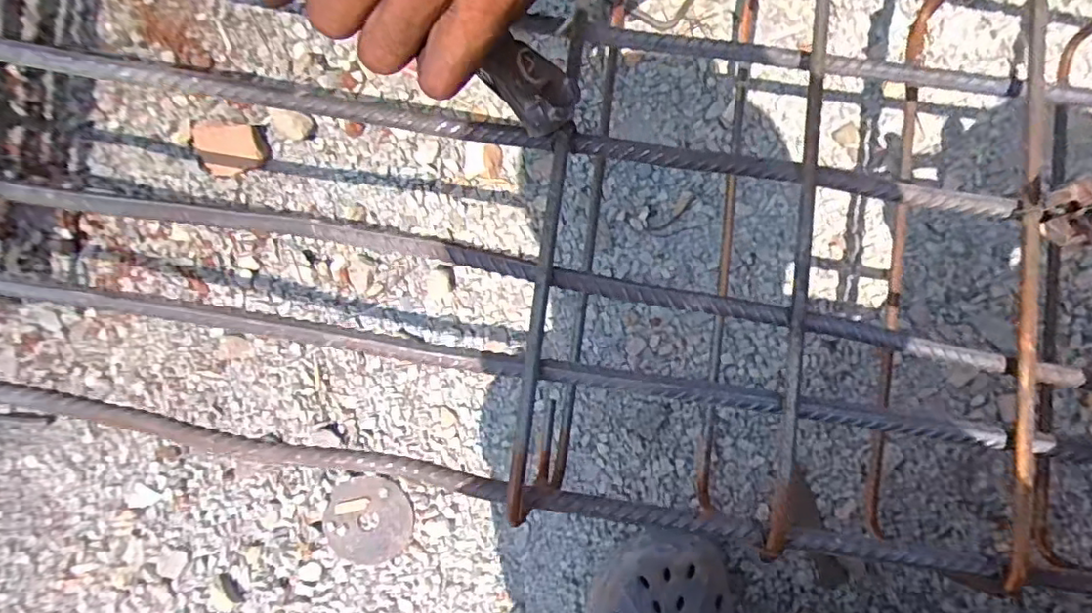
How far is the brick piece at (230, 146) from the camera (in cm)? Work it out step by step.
Edges: (192, 149), (270, 149)
Real span ~ 5.9 cm
Span in the image = 270 - 192 = 78 px
Focal length ~ 600 px
Depth = focal length * real span / span in the image = 600 * 5.9 / 78 = 45.4 cm
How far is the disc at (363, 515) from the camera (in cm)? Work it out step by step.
Edges: (322, 520), (414, 520)
Real span ~ 7.2 cm
Span in the image = 414 - 322 = 92 px
Depth = focal length * real span / span in the image = 600 * 7.2 / 92 = 47.0 cm
